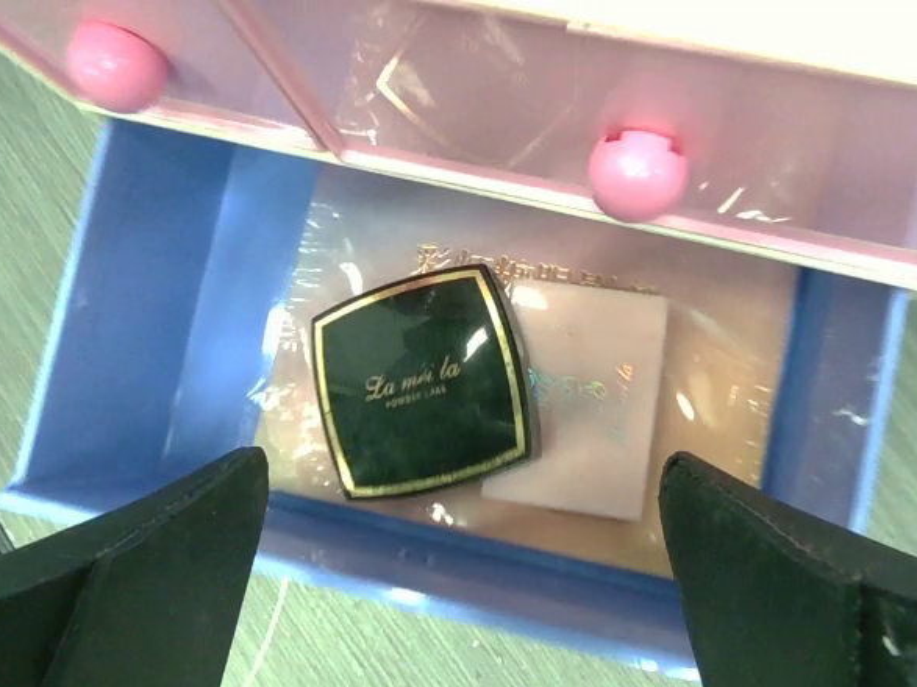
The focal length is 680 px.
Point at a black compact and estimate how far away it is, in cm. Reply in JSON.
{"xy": [422, 383], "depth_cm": 20.7}
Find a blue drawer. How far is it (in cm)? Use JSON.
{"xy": [196, 202], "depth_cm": 24.4}
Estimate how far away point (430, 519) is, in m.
0.229
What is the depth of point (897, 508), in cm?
30.6
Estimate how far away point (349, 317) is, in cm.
21.6
